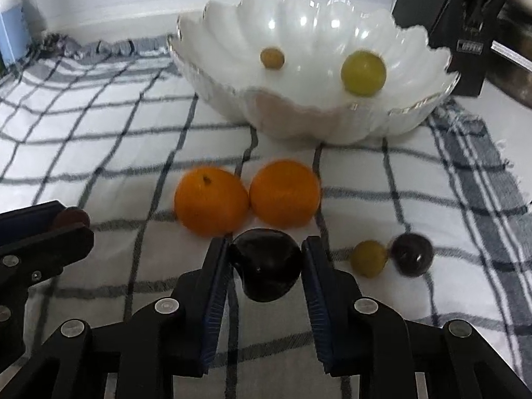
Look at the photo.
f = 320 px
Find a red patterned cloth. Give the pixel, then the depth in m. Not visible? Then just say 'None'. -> None
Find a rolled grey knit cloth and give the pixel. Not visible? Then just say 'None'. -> None
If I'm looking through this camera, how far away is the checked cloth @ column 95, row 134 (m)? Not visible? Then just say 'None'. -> 0.280 m
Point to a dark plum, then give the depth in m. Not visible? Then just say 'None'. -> column 266, row 264, 0.113 m
